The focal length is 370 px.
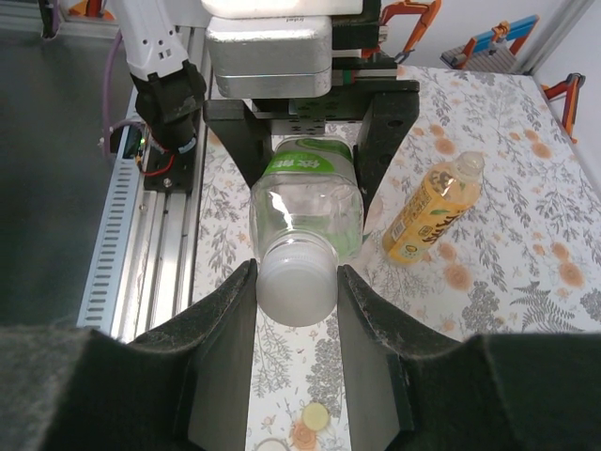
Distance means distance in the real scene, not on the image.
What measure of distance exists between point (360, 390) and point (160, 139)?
0.537 meters

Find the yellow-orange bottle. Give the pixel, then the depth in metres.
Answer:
(434, 209), 0.413 metres

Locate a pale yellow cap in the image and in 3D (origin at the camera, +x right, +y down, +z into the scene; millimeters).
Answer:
[315, 415], at (15, 223, 428)

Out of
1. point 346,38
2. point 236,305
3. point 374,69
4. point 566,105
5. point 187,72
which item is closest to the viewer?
point 236,305

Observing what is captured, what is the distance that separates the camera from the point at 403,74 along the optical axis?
77.5 centimetres

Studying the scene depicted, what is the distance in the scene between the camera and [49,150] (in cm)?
56.2

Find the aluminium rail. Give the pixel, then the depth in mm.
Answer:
(141, 244), 506 mm

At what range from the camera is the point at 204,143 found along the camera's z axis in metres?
0.610

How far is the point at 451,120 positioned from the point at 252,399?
0.613m

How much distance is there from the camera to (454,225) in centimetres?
59.4

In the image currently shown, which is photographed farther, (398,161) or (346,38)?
(398,161)

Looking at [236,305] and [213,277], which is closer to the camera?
[236,305]

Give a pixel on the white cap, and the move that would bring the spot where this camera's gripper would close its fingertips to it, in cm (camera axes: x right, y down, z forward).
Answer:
(297, 287), offset (0.0, 0.4, -1.1)

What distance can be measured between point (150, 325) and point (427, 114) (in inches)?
24.14

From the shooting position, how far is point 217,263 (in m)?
0.507

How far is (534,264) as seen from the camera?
0.577m

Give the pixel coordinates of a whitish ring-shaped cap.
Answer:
(272, 443)

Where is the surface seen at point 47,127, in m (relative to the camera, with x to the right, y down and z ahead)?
(-0.407, -0.154, 0.584)

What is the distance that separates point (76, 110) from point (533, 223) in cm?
79.0

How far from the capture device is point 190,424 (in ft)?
0.207

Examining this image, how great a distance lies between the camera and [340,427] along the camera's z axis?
42.6 centimetres

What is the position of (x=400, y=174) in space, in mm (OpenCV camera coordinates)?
(168, -85, 633)
